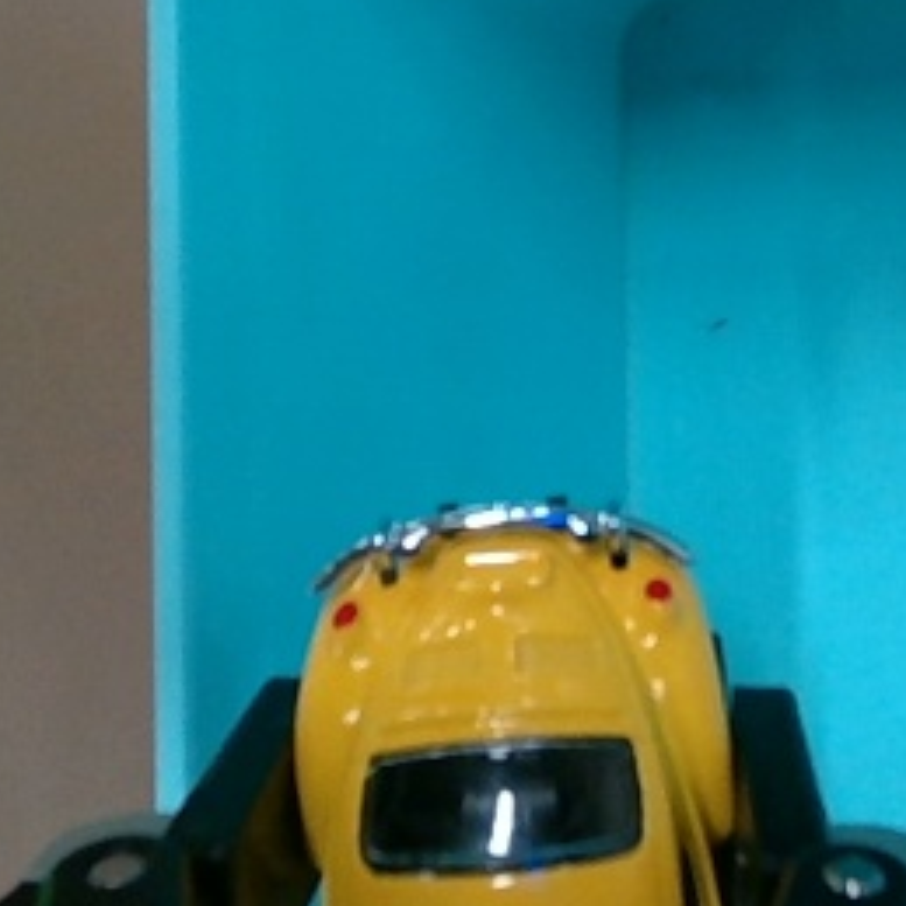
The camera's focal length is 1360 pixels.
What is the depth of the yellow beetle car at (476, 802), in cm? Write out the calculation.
True size: about 4.3 cm
Endpoints: (302, 802), (732, 802)
Size in pixels = 732 - 302 = 430 px
Depth = focal length * true size / size in pixels = 1360 * 4.3 / 430 = 13.6 cm
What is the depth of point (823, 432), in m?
0.224
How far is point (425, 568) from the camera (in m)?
0.142
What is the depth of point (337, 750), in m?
0.132
